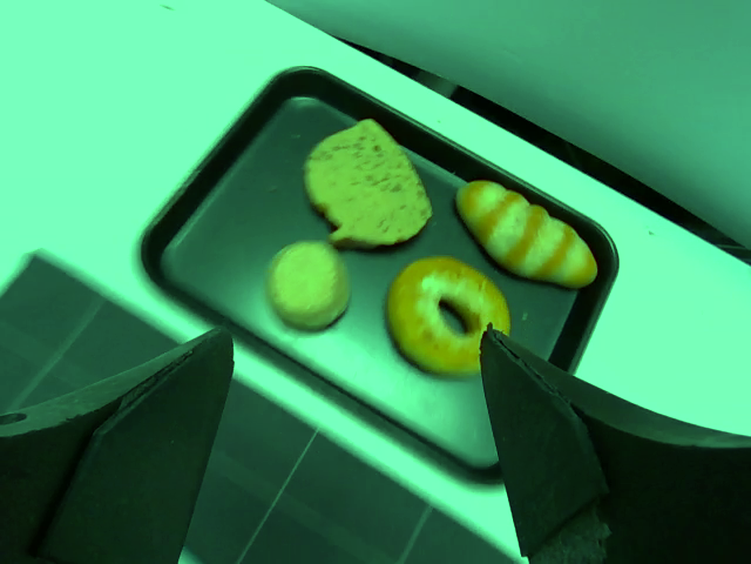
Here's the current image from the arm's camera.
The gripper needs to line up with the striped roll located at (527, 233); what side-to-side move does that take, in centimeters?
right 12.6
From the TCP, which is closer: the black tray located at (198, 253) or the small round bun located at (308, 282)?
small round bun
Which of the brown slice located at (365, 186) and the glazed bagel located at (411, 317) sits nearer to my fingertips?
glazed bagel
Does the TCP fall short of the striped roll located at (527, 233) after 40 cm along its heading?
no
